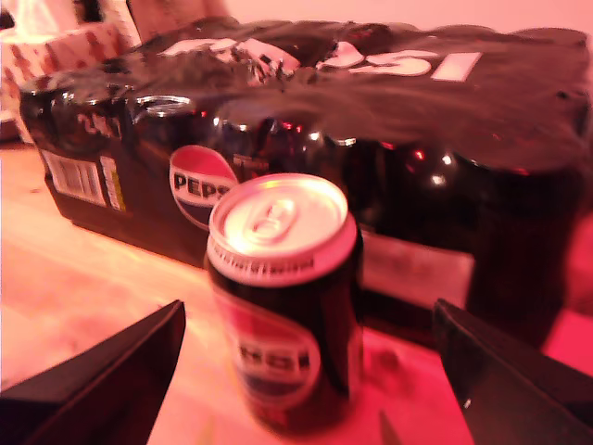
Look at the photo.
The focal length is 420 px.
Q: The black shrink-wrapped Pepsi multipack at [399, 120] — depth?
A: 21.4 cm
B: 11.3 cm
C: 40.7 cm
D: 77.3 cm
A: A
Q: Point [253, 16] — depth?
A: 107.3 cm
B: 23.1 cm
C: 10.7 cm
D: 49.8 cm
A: D
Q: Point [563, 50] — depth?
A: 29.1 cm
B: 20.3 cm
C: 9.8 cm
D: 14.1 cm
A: A
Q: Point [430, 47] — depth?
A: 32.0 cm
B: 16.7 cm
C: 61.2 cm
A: A
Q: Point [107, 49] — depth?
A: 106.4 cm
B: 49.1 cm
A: B
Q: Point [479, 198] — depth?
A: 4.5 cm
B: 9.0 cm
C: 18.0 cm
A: C
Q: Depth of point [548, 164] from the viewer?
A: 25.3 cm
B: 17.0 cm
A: B
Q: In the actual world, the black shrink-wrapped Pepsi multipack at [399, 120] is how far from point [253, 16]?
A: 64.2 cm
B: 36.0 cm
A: B
